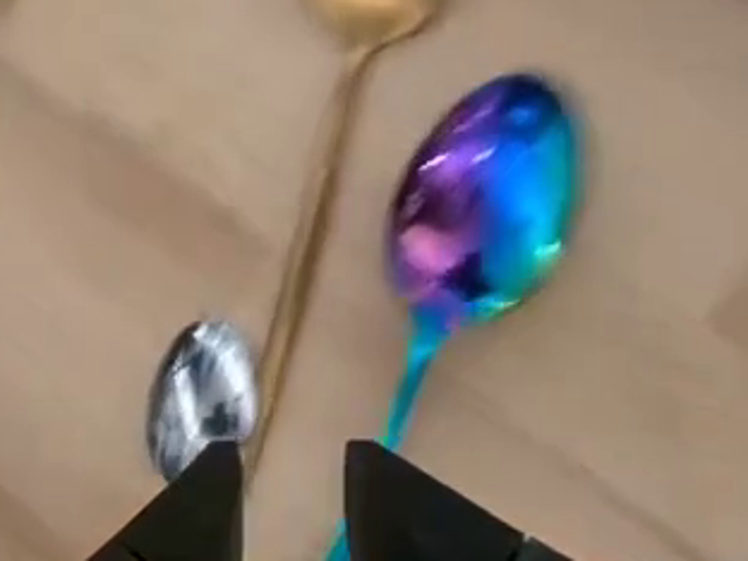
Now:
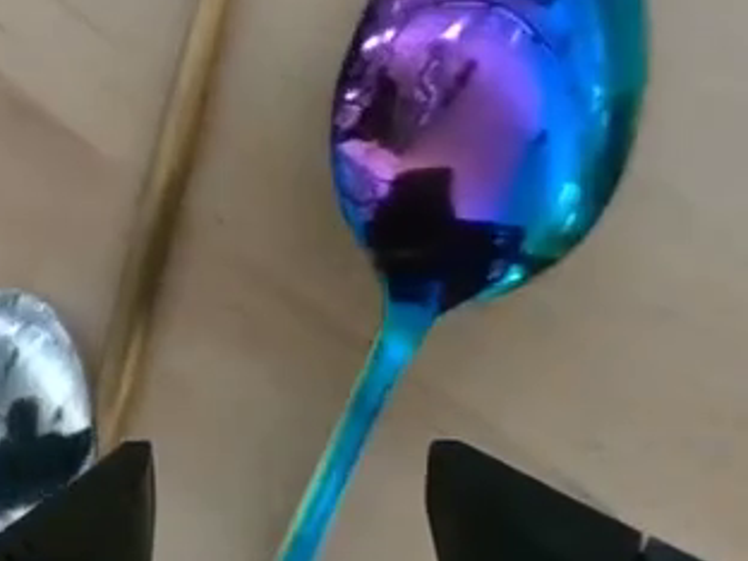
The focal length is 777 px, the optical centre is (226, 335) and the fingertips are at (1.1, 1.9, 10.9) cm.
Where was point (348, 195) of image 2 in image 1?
[394, 263]
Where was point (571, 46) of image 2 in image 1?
[546, 169]
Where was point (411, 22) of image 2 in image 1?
[450, 156]
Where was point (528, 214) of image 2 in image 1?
[508, 272]
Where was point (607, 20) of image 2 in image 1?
[566, 154]
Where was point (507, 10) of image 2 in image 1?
[510, 148]
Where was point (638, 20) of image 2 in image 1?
[582, 154]
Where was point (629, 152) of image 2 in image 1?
[580, 234]
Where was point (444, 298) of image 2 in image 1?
[453, 323]
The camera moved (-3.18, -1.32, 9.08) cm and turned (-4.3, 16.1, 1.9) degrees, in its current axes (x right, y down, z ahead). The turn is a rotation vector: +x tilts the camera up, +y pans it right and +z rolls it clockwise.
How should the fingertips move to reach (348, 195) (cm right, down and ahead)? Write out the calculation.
Same point in image 1: (394, 263)
Lens distortion: small
Corrected for the turn = (394, 263) rotated by (4.3, -16.1, -1.9) degrees = (170, 203)
Shift in x = 170 - 348 = -178 px
Pixels from centre = 170 - 226 = -56 px
Depth = (focal length × move right - pixels from centre × move ahead) / shift = (777 × (-3.18) - (-56) × 9.08) / (-178) = (-2470.86 - (-508.48)) / (-178) = -1962.38 / (-178) = 11.0 cm
Right of the camera = (x - centre x) × depth / focal length = (348 - 226) × 11.0 / 777 = 1.7 cm
Down from the camera = (y - centre y) × depth / focal length = (195 - 335) × 11.0 / 777 = -2.0 cm
Offset = (right, down, depth) - fingertips = (1.7, -2.0, 11.0) - (1.1, 1.9, 10.9) = (0.6, -3.9, 0.1) cm
Between the fingers? no
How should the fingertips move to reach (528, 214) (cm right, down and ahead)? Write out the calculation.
Same point in image 1: (508, 272)
Lens distortion: small
Corrected for the turn = (508, 272) rotated by (4.3, -16.1, -1.9) degrees = (277, 212)
Shift in x = 277 - 528 = -251 px
Pixels from centre = 277 - 226 = 51 px
Depth = (focal length × move right - pixels from centre × move ahead) / shift = (777 × (-3.18) - 51 × 9.08) / (-251) = (-2470.86 - 463.08) / (-251) = -2933.94 / (-251) = 11.7 cm
Right of the camera = (x - centre x) × depth / focal length = (528 - 226) × 11.7 / 777 = 4.5 cm
Down from the camera = (y - centre y) × depth / focal length = (214 - 335) × 11.7 / 777 = -1.8 cm
Offset = (right, down, depth) - fingertips = (4.5, -1.8, 11.7) - (1.1, 1.9, 10.9) = (3.4, -3.7, 0.8) cm
Between the fingers? no
